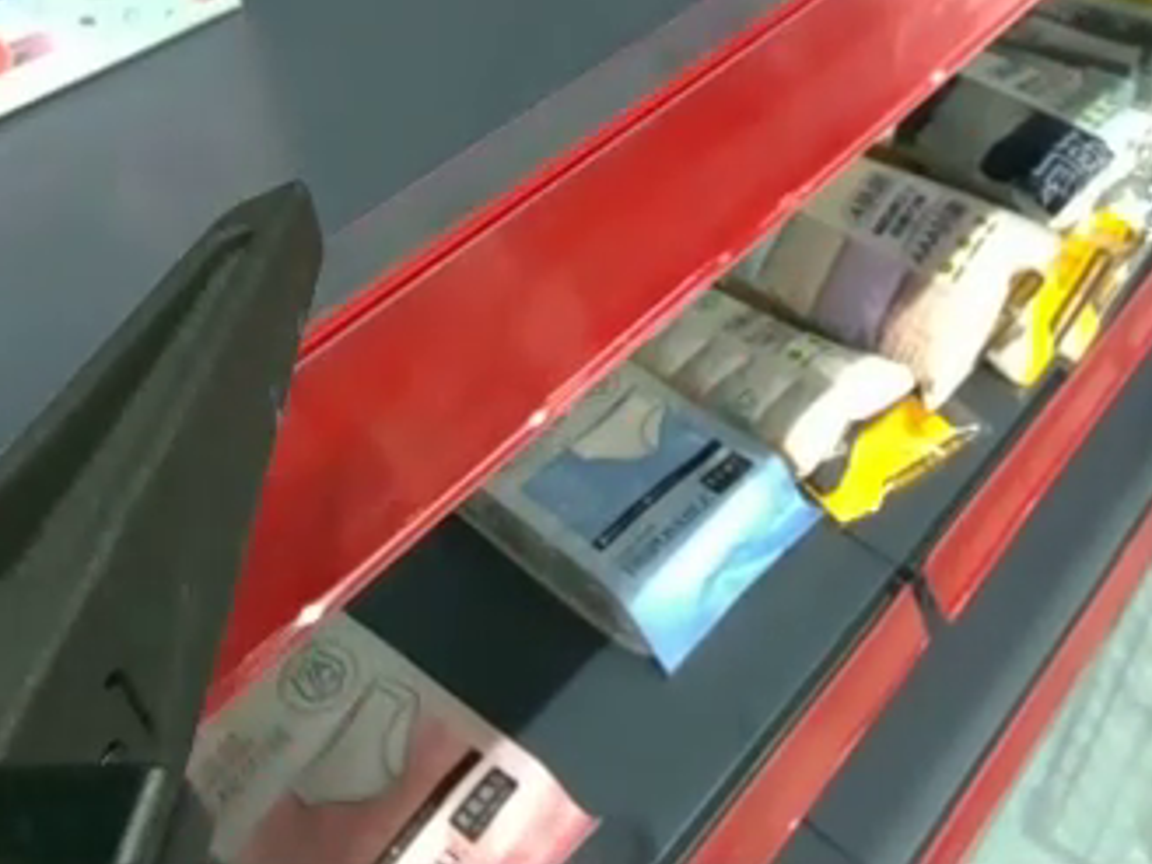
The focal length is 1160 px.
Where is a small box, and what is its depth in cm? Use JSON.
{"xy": [649, 508], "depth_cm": 59.4}
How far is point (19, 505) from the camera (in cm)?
8.6
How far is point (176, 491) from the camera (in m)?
0.094
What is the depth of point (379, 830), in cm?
48.5
